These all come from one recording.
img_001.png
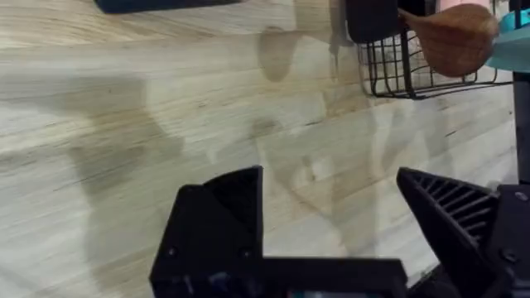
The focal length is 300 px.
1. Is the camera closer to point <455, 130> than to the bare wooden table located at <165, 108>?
no
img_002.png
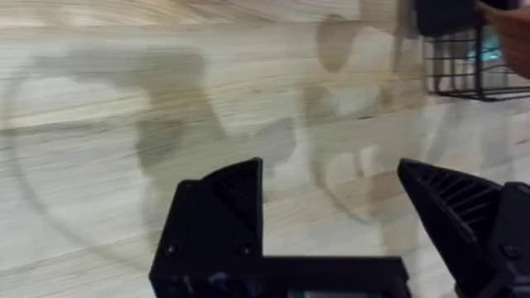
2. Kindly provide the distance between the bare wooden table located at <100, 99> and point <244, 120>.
0.16 meters
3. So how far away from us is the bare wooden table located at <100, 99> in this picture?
0.32 meters
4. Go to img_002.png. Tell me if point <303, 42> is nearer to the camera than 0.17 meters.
no
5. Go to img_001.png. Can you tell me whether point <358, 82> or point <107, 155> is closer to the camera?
point <107, 155>
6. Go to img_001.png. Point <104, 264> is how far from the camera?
0.33 meters
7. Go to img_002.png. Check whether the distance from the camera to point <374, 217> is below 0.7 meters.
yes
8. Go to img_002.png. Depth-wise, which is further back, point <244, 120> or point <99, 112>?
point <244, 120>
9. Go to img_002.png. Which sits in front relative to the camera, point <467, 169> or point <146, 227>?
point <146, 227>
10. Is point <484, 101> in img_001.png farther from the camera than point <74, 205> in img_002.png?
yes
